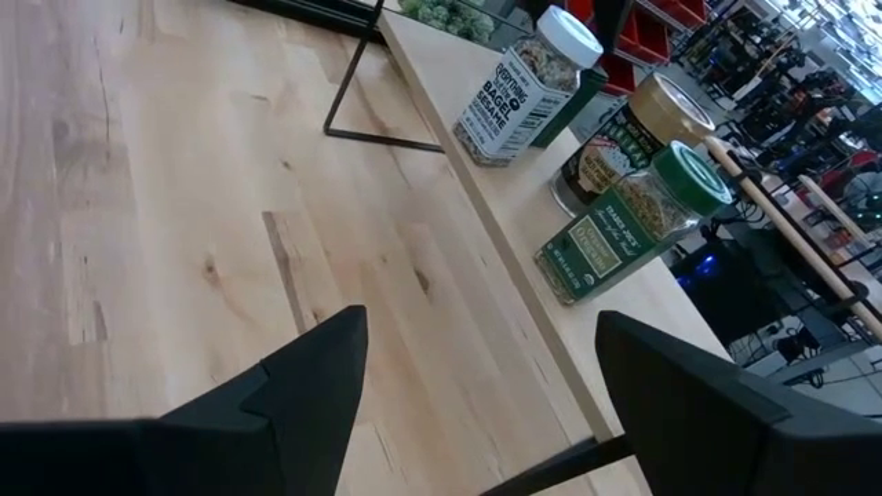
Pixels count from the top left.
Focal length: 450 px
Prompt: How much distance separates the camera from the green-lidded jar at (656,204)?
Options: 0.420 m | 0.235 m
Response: 0.235 m

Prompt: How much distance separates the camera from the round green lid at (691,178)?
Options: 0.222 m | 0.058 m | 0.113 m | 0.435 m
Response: 0.222 m

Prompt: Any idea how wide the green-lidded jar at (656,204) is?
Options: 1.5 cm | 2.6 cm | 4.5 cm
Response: 4.5 cm

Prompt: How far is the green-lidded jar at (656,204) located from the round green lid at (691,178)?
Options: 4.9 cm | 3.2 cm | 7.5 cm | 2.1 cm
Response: 2.1 cm

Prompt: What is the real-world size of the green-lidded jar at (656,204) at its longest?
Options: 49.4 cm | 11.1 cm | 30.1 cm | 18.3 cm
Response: 11.1 cm

